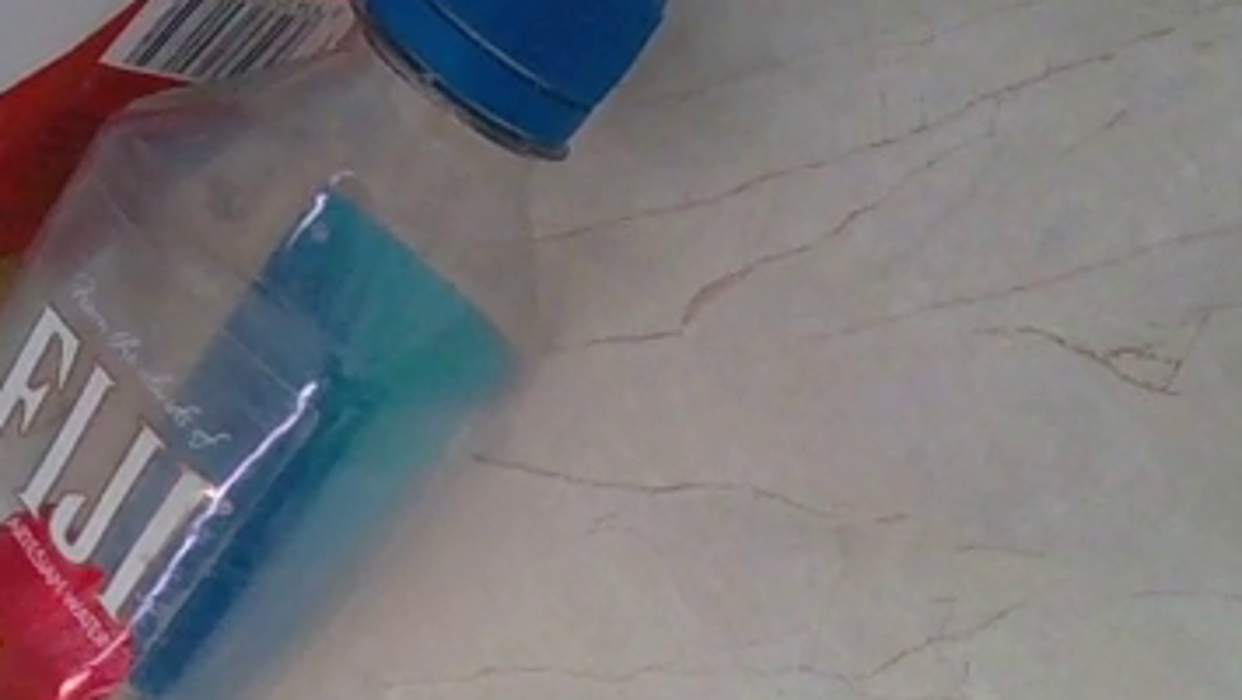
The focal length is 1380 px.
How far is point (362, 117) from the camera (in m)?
0.156
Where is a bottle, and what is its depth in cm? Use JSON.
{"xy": [267, 313], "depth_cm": 15.3}
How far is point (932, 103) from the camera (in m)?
0.164
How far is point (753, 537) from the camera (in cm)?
17.9
